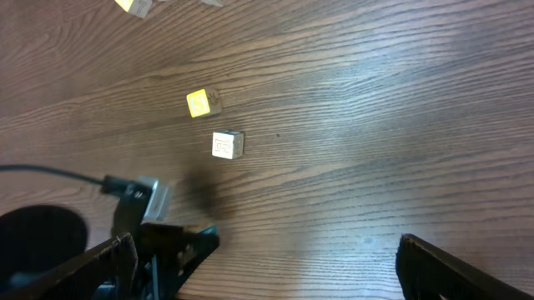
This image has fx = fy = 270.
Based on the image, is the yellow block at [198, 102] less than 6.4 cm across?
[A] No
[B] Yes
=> [B] Yes
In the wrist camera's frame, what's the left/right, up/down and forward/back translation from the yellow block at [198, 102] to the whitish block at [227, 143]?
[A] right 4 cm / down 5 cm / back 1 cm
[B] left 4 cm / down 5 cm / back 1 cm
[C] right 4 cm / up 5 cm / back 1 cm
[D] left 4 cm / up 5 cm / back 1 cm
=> [A] right 4 cm / down 5 cm / back 1 cm
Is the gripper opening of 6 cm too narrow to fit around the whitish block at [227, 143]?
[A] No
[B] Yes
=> [A] No
